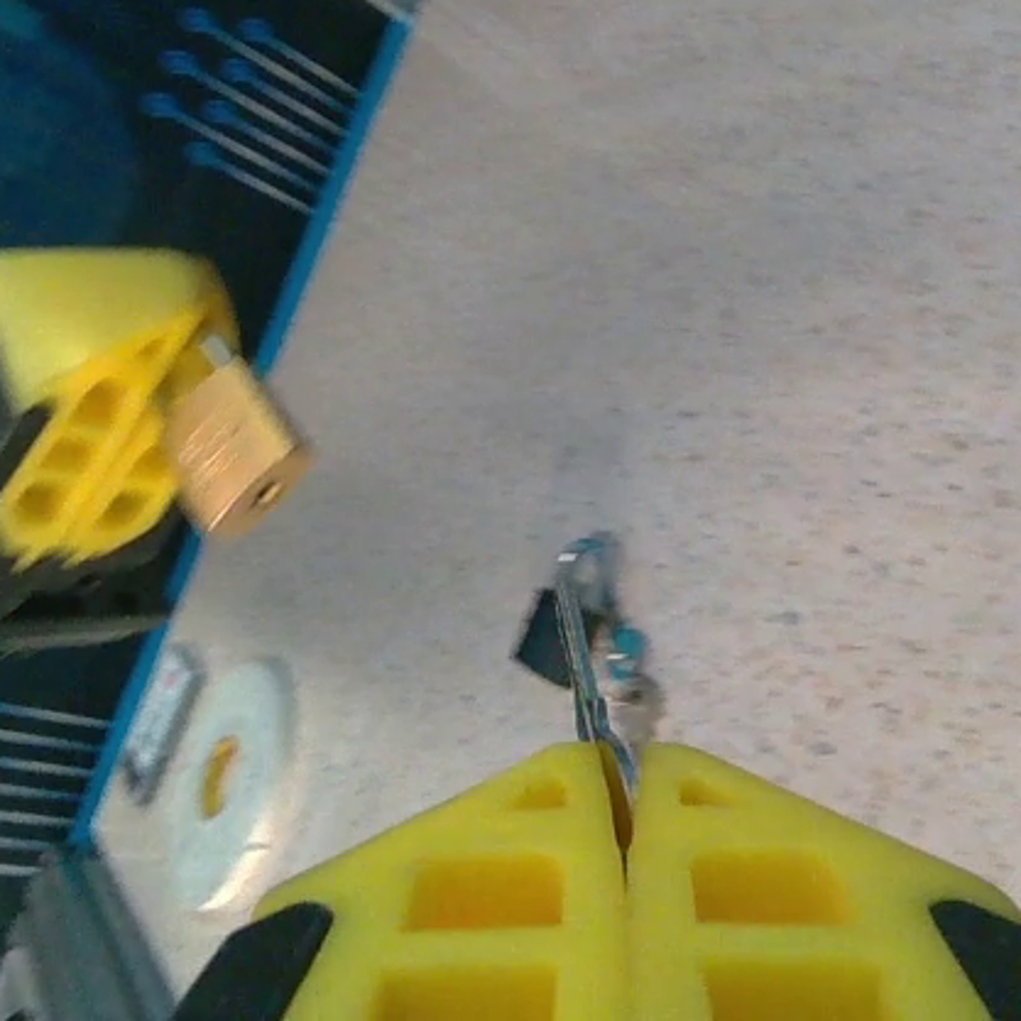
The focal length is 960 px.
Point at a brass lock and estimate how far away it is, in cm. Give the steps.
Location: (233, 459)
Opposite edges: (182, 397), (273, 506)
Span in the image = sqrt((273 - 182)^2 + (506 - 397)^2) = 142 px
True span: about 2.7 cm
Depth = focal length * true span / span in the image = 960 * 2.7 / 142 = 18.3 cm
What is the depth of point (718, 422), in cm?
32.5
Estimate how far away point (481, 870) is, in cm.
7.1
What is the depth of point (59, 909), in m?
0.63
